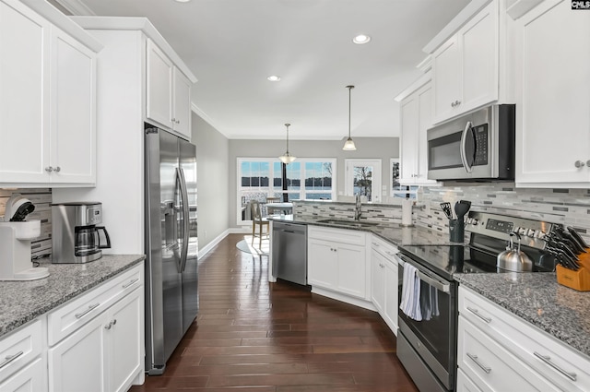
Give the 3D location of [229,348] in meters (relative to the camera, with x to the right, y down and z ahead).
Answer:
(-0.54, 1.25, 2.68)

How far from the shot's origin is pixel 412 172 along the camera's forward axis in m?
3.26

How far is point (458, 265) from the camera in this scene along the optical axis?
1.87 meters

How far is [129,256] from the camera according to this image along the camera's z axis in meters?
2.15

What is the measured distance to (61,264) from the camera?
1.92 meters

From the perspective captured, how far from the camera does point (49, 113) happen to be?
5.54ft

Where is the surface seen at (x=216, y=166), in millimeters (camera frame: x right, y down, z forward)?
(-1764, -660, 7293)

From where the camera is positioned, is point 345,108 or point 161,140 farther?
point 345,108

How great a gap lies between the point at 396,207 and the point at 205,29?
2.75m

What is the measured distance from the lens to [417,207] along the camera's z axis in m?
3.65

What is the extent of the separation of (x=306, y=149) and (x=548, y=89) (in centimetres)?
773

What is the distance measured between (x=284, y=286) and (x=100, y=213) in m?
2.74

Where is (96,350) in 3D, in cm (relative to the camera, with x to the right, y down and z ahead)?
(-102, 79, 167)

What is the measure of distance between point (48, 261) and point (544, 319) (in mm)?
2524

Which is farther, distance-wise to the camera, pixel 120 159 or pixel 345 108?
pixel 345 108

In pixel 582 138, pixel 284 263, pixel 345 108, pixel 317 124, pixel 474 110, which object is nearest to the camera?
pixel 582 138

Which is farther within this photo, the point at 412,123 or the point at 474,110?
the point at 412,123

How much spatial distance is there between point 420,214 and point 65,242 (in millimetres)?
3197

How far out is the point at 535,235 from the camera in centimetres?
183

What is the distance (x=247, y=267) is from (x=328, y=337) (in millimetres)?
2646

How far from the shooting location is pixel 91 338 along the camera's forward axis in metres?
1.63

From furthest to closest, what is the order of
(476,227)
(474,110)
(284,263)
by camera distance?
(284,263) → (476,227) → (474,110)

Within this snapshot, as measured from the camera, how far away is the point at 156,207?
88.2 inches
